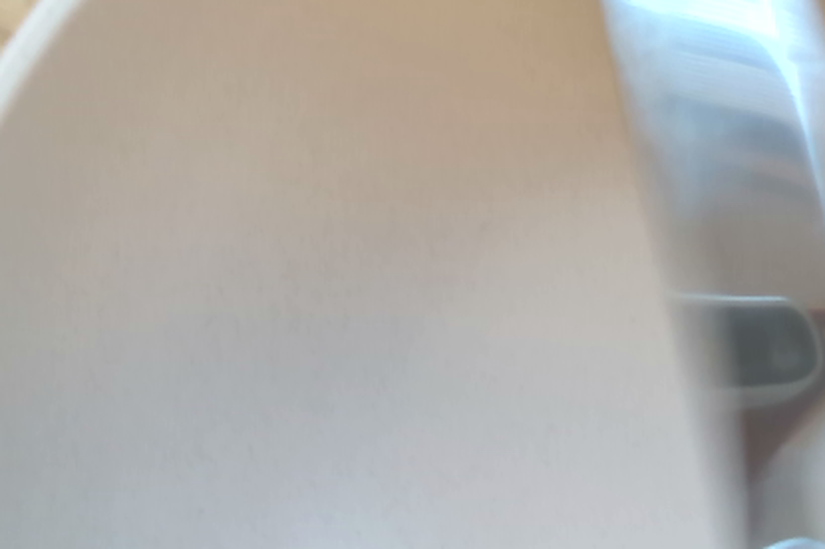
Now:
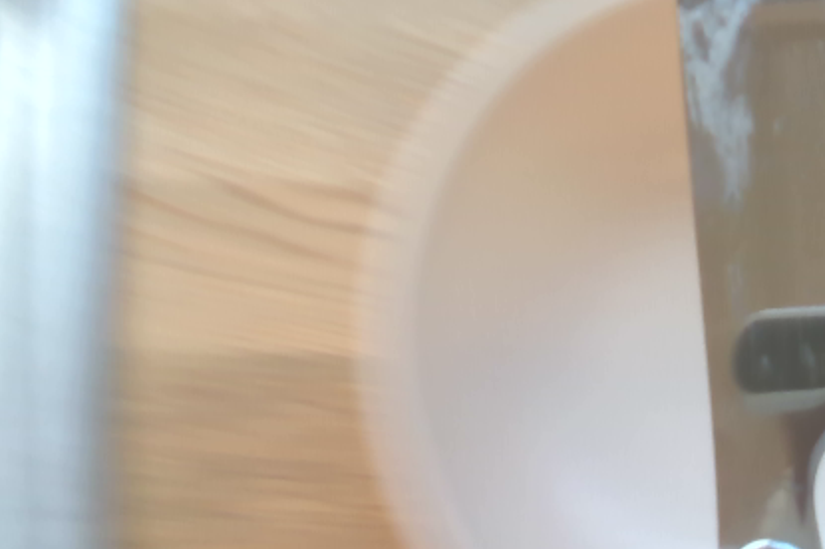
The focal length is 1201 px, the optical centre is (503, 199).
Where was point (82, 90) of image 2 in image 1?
out of view
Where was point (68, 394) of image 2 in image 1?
out of view
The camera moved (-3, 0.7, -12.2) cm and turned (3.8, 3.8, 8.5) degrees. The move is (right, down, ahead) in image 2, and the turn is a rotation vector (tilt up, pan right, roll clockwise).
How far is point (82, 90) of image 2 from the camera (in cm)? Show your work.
In image 1: out of view, so can't triangulate
Depth ≈ 34.7 cm
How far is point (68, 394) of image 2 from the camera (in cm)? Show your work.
In image 1: out of view, so can't triangulate
Depth ≈ 33.5 cm
